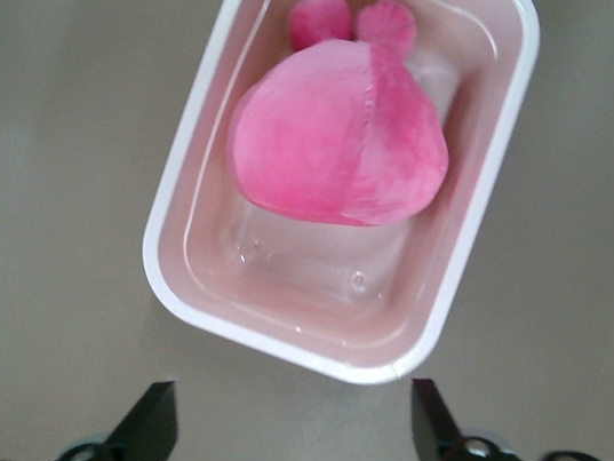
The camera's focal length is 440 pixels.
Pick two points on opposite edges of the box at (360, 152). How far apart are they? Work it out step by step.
True size ≈ 23.8 cm
Opposite edges: (189, 93), (489, 197)
Size in pixels = √((489 - 189)² + (197 - 93)²) = 318 px
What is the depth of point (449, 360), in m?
0.46
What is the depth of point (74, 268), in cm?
48.4
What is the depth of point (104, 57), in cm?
48.2
